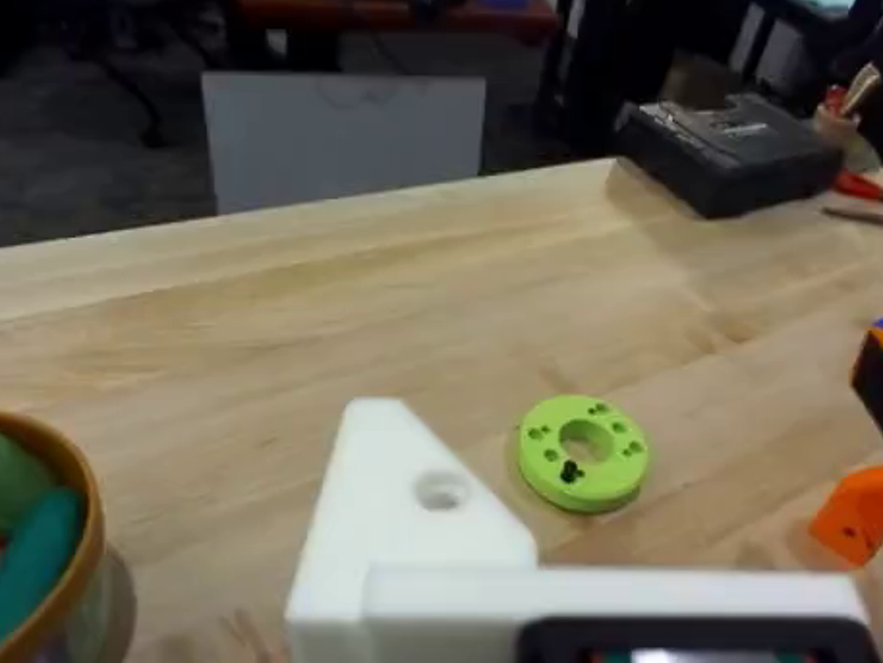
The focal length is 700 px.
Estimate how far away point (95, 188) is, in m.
2.058
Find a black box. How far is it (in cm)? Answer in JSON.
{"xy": [739, 157], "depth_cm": 76.6}
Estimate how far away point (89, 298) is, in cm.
50.8
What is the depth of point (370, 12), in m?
1.394
